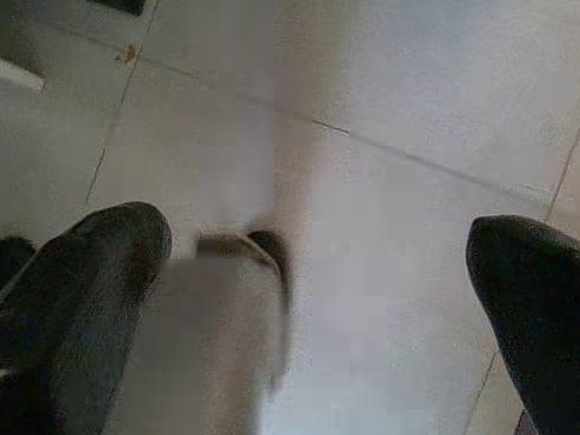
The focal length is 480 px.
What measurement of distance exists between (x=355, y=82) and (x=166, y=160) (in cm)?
26.3

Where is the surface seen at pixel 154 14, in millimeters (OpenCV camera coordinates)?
(-174, -260, 593)

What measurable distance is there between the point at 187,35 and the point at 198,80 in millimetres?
59

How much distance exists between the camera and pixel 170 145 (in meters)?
0.607

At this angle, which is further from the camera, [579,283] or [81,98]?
[81,98]

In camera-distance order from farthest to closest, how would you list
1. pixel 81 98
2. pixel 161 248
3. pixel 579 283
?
pixel 81 98 > pixel 161 248 > pixel 579 283

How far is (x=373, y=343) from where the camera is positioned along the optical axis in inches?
24.67

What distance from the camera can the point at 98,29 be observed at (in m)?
0.591

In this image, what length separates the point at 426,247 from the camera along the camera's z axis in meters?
0.617

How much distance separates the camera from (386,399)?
631mm

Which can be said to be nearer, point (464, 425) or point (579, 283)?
point (579, 283)

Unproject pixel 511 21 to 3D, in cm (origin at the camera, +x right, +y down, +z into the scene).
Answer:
(27.9, -24.7, 59.7)

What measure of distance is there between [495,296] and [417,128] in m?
0.543

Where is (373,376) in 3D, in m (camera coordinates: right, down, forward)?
(0.108, 0.206, 0.630)

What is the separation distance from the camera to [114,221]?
3.32 inches

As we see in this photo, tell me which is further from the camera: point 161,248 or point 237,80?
point 237,80

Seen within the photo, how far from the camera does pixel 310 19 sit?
59.9cm

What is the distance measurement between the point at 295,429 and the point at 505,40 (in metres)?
0.570

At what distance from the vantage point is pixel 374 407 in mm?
633

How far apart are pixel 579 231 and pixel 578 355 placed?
63.8cm

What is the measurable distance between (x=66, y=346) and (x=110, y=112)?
1.966 ft

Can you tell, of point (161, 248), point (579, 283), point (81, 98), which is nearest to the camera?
point (579, 283)

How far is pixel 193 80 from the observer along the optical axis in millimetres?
603
